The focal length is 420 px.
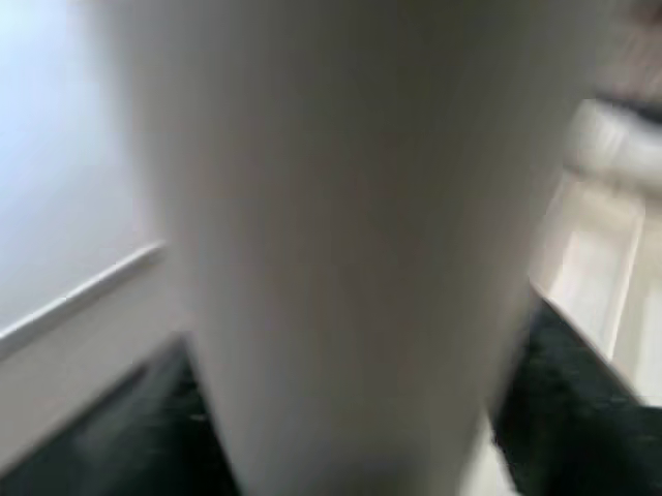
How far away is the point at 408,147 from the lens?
44 mm

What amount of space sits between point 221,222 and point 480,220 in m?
0.032

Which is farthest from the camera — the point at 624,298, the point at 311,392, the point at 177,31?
the point at 624,298

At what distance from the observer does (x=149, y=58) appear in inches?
1.50

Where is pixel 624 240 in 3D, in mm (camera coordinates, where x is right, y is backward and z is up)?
(206, -293, 4)

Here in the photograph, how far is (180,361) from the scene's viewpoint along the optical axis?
2.78 inches

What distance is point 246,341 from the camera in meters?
0.061

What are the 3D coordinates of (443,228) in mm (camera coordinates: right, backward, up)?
(13, -49, 2)

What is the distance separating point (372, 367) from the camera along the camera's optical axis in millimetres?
60

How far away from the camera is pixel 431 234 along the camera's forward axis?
0.162 ft

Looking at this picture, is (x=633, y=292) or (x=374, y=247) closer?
(x=374, y=247)

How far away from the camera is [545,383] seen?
0.213 feet

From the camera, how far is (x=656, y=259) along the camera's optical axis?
0.927 ft

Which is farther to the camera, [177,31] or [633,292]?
[633,292]

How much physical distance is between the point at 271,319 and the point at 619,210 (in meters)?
0.331

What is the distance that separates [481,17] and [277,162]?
2.4 centimetres

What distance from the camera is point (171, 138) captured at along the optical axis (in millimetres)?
48

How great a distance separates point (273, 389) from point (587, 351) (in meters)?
0.050

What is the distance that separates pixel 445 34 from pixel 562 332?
0.172 ft

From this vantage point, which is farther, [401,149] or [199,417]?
[199,417]

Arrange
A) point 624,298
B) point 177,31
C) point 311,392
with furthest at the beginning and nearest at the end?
point 624,298, point 311,392, point 177,31

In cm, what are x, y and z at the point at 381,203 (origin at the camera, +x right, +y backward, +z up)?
(0.5, -4.7, 0.5)
